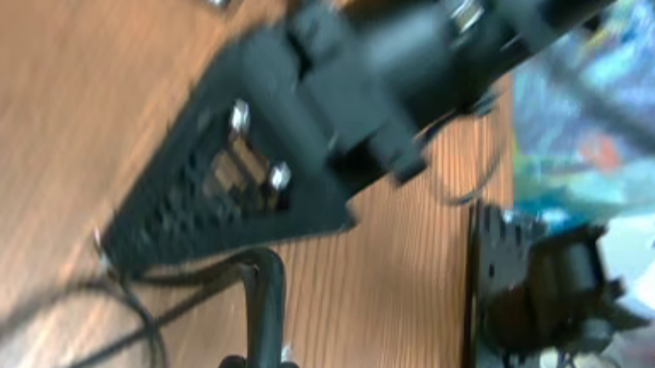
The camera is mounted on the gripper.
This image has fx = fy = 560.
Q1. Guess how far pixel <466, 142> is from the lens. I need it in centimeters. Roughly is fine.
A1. Pixel <466, 142> sits about 71 cm away.

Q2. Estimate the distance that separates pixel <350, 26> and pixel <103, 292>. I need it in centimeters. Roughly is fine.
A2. Close to 34 cm.

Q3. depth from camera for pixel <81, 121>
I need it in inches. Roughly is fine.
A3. That's 20 in.

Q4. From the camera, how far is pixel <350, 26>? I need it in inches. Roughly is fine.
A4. The camera is 8 in from pixel <350, 26>.

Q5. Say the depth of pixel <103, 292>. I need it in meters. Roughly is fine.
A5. I'd estimate 0.43 m.

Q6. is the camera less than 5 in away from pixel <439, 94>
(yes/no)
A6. No

